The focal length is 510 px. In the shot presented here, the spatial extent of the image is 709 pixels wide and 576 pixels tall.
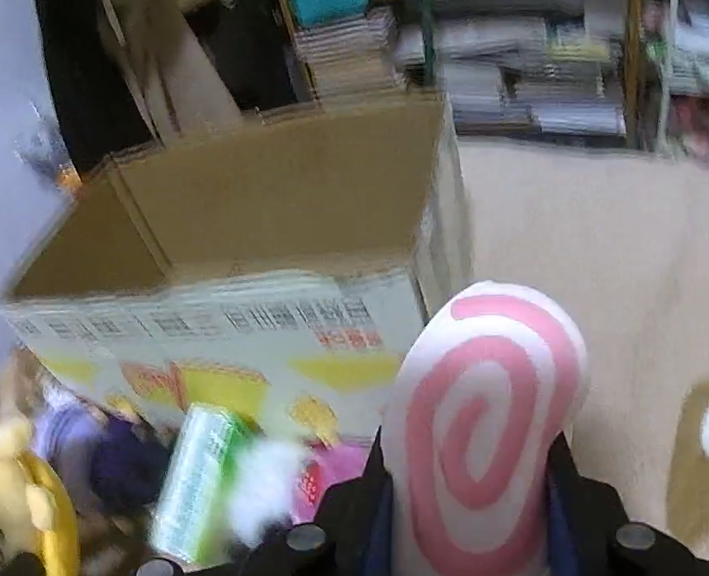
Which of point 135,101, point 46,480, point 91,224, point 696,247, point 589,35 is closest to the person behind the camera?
point 46,480

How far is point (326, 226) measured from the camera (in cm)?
33.9

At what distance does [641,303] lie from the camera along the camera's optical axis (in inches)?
10.36

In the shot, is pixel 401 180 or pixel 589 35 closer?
pixel 401 180

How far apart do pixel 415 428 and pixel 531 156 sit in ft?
1.142

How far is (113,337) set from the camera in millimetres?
230

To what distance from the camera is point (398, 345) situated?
0.194 meters

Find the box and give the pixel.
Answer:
[248, 276]

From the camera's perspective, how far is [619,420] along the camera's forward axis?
0.223 meters

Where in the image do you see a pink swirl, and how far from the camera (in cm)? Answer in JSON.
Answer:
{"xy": [480, 456], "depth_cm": 9.1}

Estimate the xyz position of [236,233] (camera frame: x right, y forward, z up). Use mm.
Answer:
(-87, 362, 39)

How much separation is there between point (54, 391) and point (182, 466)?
143 millimetres

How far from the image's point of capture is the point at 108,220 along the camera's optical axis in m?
0.329

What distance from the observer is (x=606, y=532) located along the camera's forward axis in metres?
0.069

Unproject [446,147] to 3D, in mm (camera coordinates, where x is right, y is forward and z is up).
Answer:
(40, 224, 65)

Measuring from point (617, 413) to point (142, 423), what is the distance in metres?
0.267

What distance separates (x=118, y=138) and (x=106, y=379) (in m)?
0.869

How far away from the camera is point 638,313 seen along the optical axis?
25.9cm

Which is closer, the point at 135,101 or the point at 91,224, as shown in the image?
the point at 91,224
